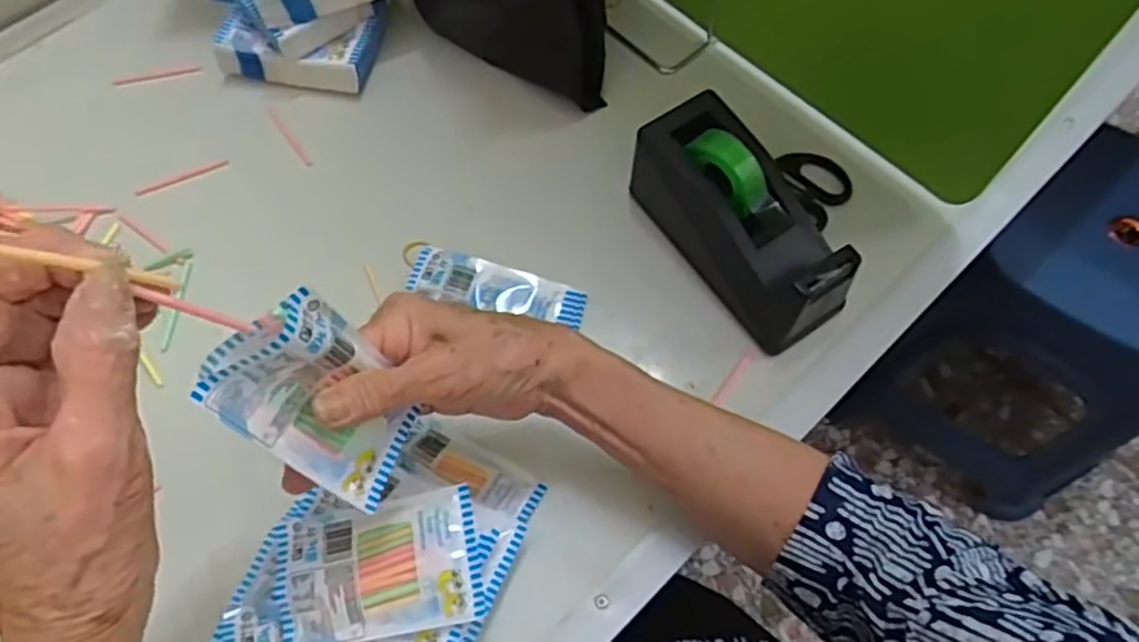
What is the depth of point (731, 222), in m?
0.423
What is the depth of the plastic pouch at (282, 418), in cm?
32.0
